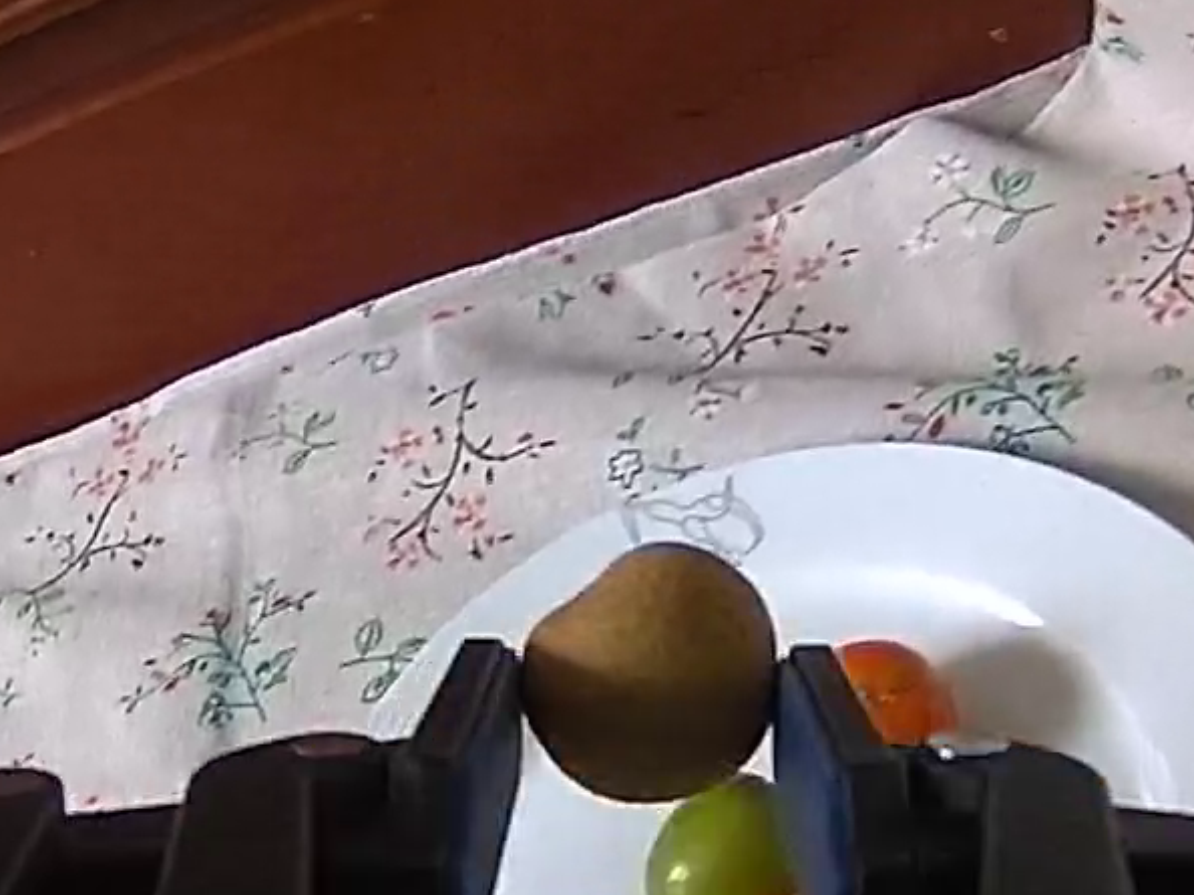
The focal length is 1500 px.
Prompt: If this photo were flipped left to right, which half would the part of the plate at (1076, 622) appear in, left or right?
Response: left

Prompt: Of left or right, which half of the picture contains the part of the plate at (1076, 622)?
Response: right

